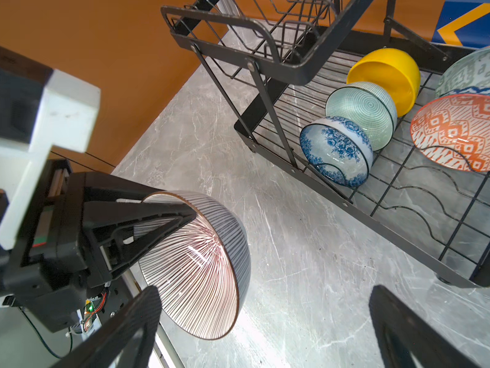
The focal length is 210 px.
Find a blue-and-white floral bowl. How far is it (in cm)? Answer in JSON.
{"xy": [335, 143], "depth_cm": 35.3}
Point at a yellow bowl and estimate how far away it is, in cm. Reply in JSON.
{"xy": [400, 83], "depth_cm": 32.3}
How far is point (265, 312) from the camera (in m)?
0.326
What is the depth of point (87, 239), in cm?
13.6
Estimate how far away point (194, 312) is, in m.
0.186
